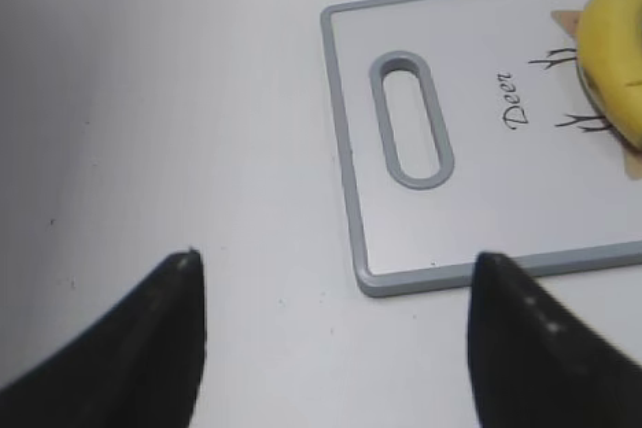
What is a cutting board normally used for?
It is normally used as a surface for chopping or slicing food.
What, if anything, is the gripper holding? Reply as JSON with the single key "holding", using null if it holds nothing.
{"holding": null}
Which way is the cutting board at (484, 235) from the gripper, left or right?
Easy: right.
The cutting board at (484, 235) — how far ahead of the fingertips along the approach axis?
Roughly 0.218 m.
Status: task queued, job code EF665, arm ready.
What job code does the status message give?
The job code is EF665.
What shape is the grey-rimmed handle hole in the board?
It is a long oval with rounded ends.
